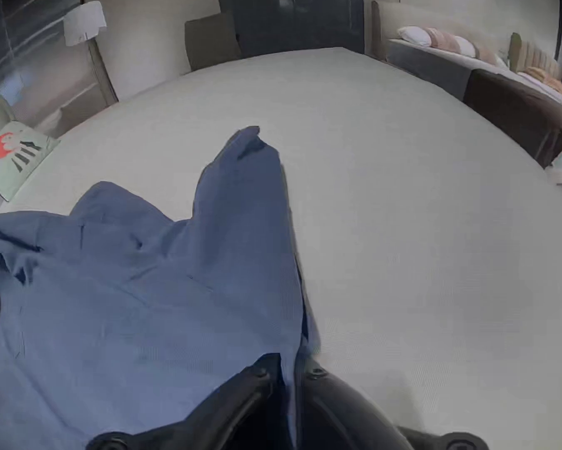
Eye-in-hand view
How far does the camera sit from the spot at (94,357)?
About 11.9 centimetres.
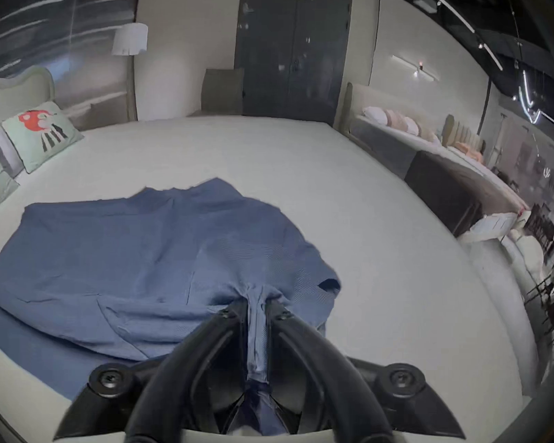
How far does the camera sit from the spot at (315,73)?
About 206.8 centimetres.
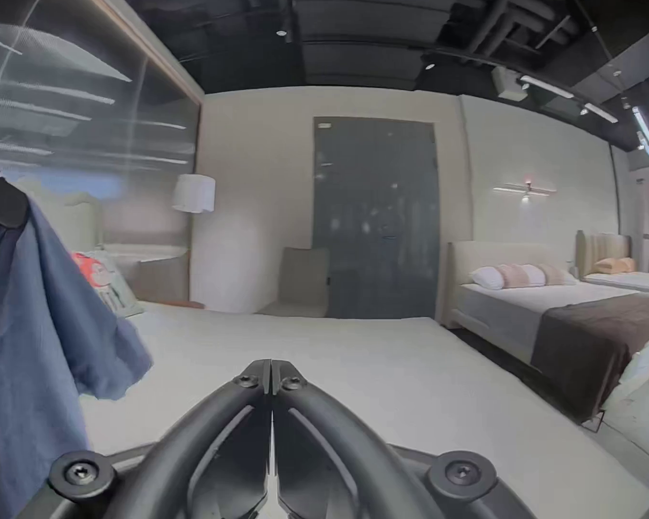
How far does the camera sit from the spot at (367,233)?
About 291.8 centimetres.
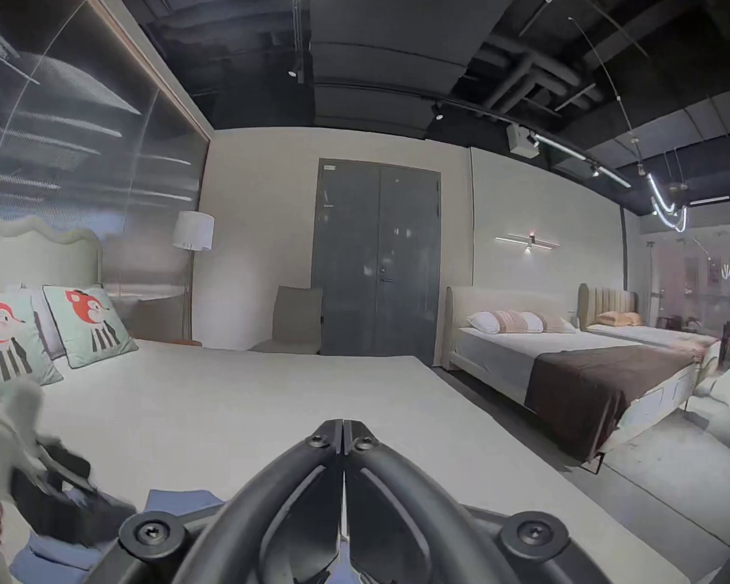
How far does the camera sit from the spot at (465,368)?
About 253.7 centimetres.
